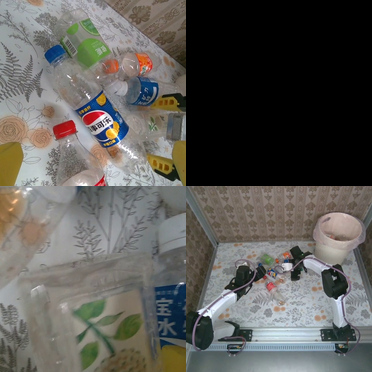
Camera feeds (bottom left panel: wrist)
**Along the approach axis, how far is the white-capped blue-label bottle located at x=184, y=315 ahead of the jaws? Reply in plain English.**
About 0.7 centimetres.

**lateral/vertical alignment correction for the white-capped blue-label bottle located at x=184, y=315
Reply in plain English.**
Approximately 5.7 centimetres right and 2.0 centimetres up.

